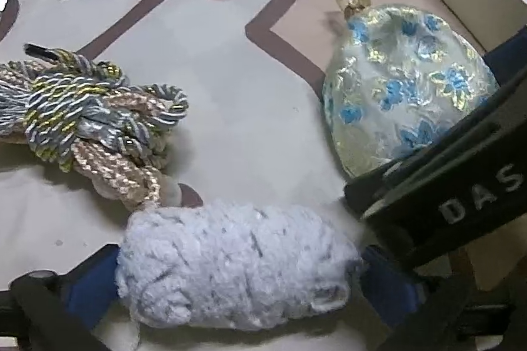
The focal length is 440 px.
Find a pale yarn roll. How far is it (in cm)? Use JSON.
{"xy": [238, 274], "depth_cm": 12.3}
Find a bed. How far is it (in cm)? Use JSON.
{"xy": [244, 50], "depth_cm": 21.2}
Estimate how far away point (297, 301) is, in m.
0.126
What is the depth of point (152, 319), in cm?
12.4
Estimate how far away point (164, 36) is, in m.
0.212
